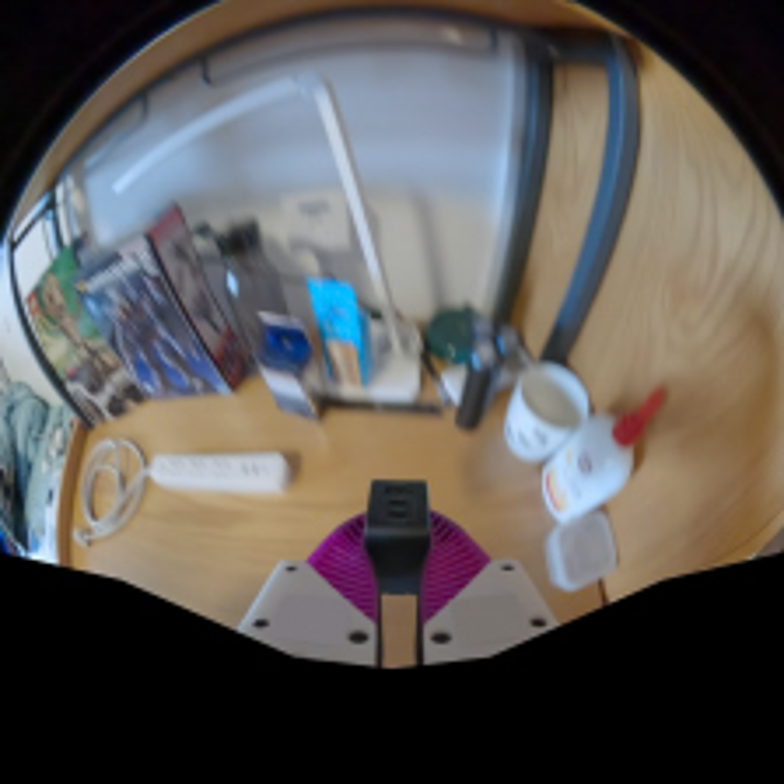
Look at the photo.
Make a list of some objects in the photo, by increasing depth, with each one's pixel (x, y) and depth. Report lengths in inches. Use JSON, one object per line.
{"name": "white glue bottle", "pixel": [593, 467], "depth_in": 9.4}
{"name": "book", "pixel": [169, 239], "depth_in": 9.7}
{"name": "black cylindrical object", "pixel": [484, 365], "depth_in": 11.3}
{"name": "white mug", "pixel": [547, 404], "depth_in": 12.7}
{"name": "blue box", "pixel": [344, 330], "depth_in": 13.4}
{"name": "white power strip", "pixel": [225, 470], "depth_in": 13.4}
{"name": "dark green round object", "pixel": [449, 334], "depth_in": 18.3}

